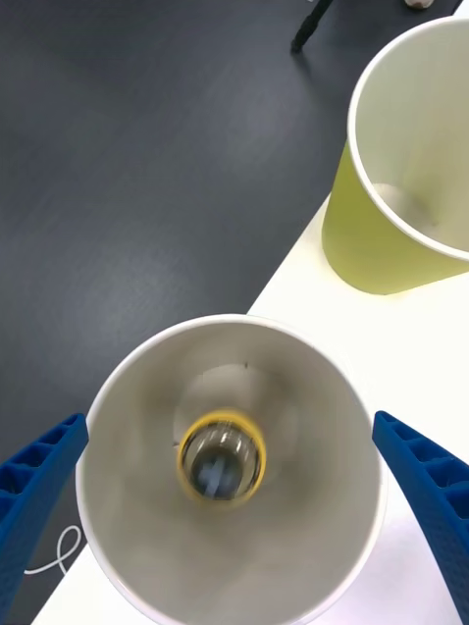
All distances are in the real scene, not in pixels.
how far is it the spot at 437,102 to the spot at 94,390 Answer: Approximately 1.15 m
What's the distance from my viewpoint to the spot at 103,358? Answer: Approximately 1.24 m
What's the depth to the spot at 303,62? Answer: Approximately 1.41 m
